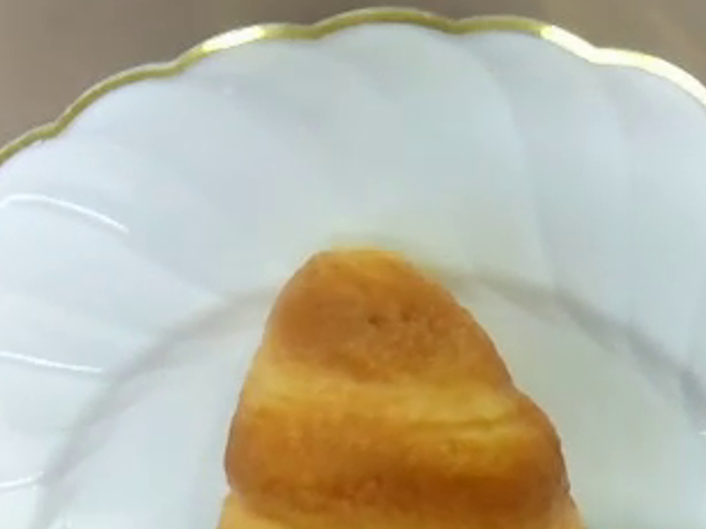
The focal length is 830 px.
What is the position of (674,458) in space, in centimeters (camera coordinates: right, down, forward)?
(5.4, 3.2, 13.0)

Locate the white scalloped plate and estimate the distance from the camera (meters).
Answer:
[44,382], 0.131 meters

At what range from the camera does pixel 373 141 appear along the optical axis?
11.9 centimetres

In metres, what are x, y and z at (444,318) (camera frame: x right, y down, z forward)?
(0.012, 0.007, 0.107)

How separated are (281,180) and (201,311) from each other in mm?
24

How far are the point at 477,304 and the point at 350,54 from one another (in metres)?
0.042

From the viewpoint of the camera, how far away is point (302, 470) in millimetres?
103

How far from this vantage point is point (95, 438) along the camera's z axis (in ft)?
0.439

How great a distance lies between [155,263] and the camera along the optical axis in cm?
12.5

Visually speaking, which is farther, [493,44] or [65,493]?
[65,493]

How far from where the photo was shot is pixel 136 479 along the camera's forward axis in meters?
0.136

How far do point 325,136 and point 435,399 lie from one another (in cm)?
4.1

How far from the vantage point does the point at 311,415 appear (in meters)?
0.104

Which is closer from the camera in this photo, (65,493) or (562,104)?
(562,104)

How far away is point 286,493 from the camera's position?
10.4 centimetres

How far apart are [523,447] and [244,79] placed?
0.064 meters

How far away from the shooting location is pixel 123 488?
0.447ft
